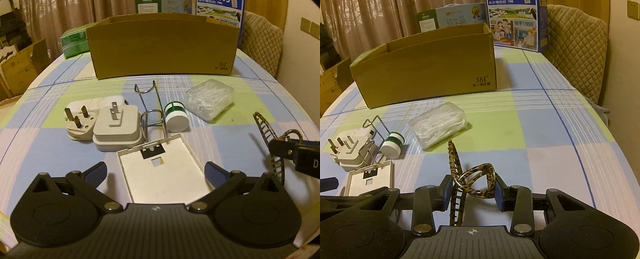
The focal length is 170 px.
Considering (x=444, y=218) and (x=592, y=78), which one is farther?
(x=592, y=78)

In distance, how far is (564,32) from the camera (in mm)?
591

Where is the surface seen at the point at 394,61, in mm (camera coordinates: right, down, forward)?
(-177, -145, 305)

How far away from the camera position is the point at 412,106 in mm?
359

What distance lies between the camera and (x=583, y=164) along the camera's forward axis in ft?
0.649

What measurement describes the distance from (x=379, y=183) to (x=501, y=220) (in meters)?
0.175

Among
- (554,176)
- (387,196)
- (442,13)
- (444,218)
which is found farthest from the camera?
(442,13)

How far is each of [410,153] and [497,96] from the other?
0.206 meters

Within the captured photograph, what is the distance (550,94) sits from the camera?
13.49 inches

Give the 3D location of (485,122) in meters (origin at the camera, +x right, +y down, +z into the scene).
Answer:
(0.008, -0.013, 0.288)

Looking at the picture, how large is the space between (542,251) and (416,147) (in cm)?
24.9

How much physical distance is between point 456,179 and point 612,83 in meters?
0.958

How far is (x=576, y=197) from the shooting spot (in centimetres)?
16.4

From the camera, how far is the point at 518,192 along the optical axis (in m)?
0.088

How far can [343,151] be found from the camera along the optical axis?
0.222 metres

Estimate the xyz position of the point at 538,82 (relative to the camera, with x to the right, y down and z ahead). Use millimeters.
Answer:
(140, -114, 385)

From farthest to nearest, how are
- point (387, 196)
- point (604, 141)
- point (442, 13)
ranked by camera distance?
point (442, 13), point (604, 141), point (387, 196)

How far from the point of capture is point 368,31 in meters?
1.253

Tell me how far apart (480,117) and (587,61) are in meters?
0.701

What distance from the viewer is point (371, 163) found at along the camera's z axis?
23.7cm

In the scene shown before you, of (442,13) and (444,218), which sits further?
(442,13)

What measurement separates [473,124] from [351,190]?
0.229 m

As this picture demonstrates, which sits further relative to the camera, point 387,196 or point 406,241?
point 387,196
